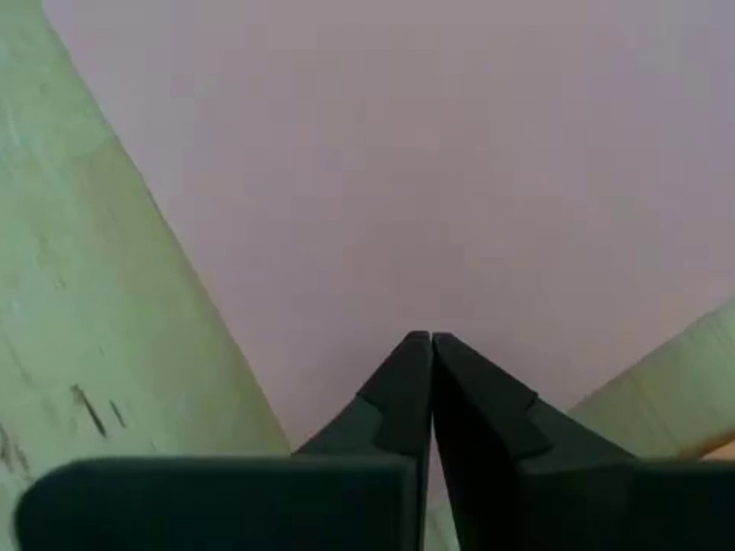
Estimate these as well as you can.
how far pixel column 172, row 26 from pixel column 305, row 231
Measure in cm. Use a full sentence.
The estimated distance from pixel column 305, row 231 to pixel column 172, row 26 is 6.5 cm.
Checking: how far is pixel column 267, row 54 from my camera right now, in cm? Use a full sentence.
The estimated depth of pixel column 267, row 54 from the camera is 12.8 cm.
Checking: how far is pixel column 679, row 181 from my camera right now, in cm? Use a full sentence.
Pixel column 679, row 181 has a depth from the camera of 11.5 cm.
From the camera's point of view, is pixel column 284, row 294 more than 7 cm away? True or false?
true
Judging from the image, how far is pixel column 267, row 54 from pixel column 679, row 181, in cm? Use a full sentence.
A straight line from pixel column 267, row 54 to pixel column 679, row 181 would be 10.7 cm long.
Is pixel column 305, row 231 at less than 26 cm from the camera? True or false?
true
